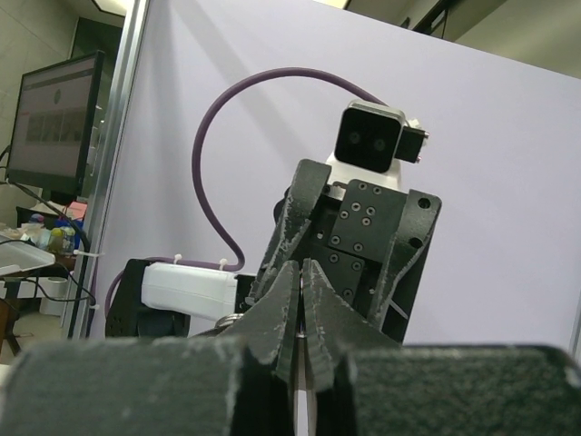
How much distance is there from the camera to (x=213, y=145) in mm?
733

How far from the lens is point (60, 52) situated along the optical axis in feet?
12.02

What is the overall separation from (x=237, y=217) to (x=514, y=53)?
2109 mm

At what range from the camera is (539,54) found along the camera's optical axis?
6.345 feet

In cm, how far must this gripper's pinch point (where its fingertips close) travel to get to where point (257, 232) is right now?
59.3

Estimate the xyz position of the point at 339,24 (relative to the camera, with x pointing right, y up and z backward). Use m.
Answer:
(0.094, 0.373, -0.750)

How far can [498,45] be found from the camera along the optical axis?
2237 millimetres

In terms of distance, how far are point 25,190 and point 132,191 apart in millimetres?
188

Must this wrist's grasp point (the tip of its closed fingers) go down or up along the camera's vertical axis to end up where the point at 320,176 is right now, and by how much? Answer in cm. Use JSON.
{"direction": "up", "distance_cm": 4.5}

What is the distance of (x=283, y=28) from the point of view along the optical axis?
2.428ft

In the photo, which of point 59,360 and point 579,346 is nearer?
point 59,360

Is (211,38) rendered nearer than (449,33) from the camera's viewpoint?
Yes

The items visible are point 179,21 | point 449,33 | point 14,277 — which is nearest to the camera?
point 14,277

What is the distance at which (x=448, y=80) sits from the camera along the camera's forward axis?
77.2 cm

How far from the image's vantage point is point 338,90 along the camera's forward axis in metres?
0.75

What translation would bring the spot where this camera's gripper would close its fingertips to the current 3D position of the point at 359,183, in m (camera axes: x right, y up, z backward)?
(0.041, 0.042, -0.112)

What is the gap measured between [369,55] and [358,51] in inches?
0.91

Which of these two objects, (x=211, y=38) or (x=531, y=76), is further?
(x=531, y=76)

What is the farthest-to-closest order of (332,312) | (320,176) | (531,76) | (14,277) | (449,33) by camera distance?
1. (449,33)
2. (531,76)
3. (14,277)
4. (320,176)
5. (332,312)

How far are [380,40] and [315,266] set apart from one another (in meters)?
0.74

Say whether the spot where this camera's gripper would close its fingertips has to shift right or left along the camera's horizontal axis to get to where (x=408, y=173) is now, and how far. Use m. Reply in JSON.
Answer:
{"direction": "right", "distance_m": 0.231}

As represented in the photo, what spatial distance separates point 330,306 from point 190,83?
2.331 ft

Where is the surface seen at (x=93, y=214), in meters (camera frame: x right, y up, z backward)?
(-0.344, 0.006, -0.698)

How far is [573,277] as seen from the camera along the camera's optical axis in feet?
2.64

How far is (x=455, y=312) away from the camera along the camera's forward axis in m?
0.78

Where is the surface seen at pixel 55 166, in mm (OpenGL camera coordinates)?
(-354, 78, -603)

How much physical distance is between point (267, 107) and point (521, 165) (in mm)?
534
